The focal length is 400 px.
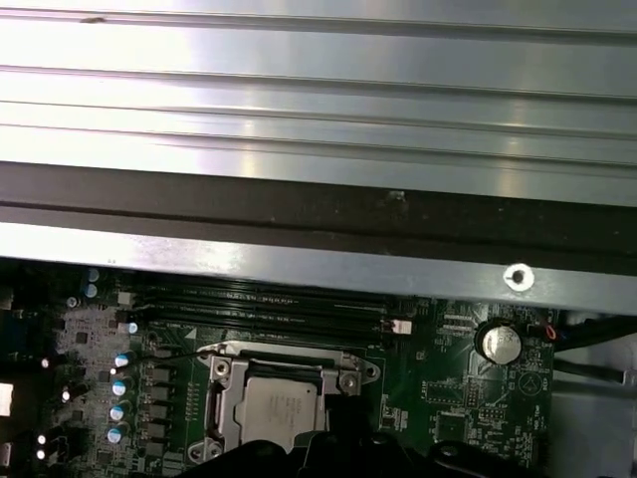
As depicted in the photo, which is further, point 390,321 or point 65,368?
point 65,368

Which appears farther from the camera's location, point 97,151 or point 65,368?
point 97,151

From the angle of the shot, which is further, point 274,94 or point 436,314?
point 274,94

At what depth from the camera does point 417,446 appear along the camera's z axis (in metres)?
0.212

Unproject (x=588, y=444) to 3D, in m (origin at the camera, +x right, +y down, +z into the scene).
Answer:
(0.152, 0.112, 0.218)

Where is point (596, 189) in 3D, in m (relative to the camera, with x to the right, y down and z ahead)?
(0.151, -0.030, 0.210)

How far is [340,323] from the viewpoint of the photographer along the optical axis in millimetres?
216

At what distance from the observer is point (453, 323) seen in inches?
8.39

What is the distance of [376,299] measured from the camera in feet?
0.693

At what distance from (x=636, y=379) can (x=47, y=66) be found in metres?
0.406

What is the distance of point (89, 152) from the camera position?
0.255 meters

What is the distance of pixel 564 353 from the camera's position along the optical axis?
222mm

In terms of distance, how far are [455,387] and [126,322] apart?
180 millimetres

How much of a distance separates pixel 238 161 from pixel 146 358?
0.127 meters

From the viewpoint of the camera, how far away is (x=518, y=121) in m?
0.217

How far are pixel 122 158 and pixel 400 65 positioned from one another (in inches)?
7.17

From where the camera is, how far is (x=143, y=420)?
22.3 centimetres

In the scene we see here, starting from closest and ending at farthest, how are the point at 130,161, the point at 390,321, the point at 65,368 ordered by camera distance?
1. the point at 390,321
2. the point at 65,368
3. the point at 130,161

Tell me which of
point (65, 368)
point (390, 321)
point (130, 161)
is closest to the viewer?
point (390, 321)

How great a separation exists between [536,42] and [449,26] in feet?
0.160

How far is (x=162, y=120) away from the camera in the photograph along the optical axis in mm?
249

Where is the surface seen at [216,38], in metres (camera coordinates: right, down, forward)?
(-0.063, -0.130, 0.246)

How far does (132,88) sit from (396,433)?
0.263 meters
